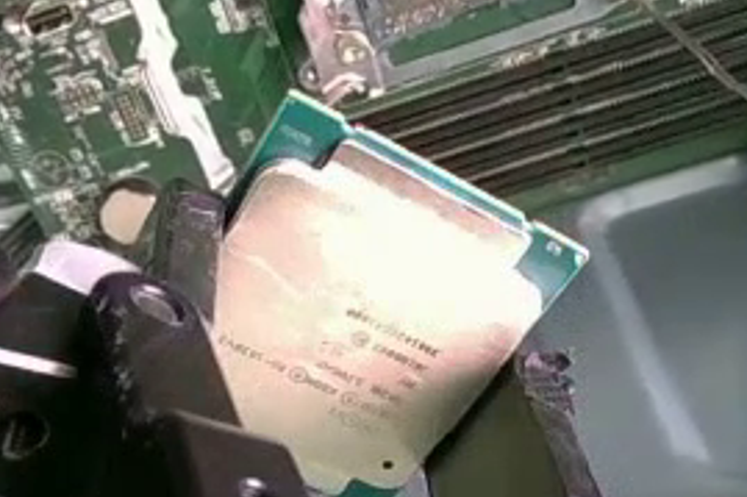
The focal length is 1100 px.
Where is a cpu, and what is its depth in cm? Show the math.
Position in the image: (387, 304)
Endpoints: (221, 241), (486, 388)
Size in pixels = sqrt((486 - 221)**2 + (388 - 241)**2) = 303 px
Actual size ~ 4.2 cm
Depth = focal length * actual size / size in pixels = 1100 * 4.2 / 303 = 15.2 cm
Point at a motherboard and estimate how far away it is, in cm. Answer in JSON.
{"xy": [87, 1], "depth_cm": 30.1}
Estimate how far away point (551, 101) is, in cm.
31.3
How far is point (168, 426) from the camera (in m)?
0.091
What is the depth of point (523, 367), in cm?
14.9
